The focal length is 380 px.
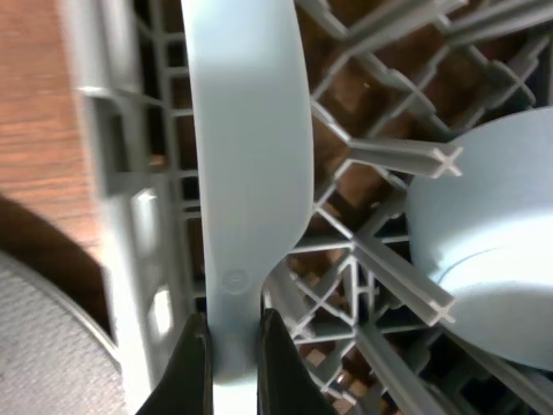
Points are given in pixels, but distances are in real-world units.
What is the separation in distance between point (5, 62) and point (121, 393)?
0.200m

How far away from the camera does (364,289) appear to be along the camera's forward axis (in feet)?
0.712

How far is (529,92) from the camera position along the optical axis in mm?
200

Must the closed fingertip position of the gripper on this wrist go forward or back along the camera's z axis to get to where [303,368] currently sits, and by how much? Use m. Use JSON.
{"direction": "back", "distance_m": 0.024}

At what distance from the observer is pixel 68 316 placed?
205mm

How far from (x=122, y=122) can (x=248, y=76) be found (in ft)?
0.191

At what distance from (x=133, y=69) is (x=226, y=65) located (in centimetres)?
5.6

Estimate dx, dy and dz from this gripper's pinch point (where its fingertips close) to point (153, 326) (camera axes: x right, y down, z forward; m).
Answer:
(-0.033, 0.007, 0.033)

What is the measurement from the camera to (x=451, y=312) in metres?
0.167

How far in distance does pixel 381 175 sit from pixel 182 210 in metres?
0.112

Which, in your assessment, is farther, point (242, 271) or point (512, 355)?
point (512, 355)

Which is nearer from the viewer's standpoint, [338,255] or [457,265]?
[457,265]

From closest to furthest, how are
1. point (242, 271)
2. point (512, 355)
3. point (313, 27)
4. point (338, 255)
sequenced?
point (242, 271)
point (512, 355)
point (313, 27)
point (338, 255)

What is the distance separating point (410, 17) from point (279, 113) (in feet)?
0.272

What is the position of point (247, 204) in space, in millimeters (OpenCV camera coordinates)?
(-7, -1, 92)

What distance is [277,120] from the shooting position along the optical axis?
3.40 inches

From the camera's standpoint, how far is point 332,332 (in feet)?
0.721

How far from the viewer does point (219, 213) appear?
3.64 inches

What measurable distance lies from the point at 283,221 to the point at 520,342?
13.0 centimetres

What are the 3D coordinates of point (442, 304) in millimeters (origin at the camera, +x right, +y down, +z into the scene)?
(59, 35, 139)

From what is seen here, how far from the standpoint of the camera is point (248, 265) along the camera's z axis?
0.096 m

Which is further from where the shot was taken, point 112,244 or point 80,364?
point 80,364

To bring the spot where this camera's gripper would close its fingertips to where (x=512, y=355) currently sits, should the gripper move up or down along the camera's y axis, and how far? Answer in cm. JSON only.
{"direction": "down", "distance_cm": 3.0}

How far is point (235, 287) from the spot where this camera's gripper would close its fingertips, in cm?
1.4

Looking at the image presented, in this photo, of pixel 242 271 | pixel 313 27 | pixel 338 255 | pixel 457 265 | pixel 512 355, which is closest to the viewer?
pixel 242 271

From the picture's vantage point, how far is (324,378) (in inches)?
8.60

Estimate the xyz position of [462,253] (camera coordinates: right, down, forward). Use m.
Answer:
(0.068, 0.017, 0.144)
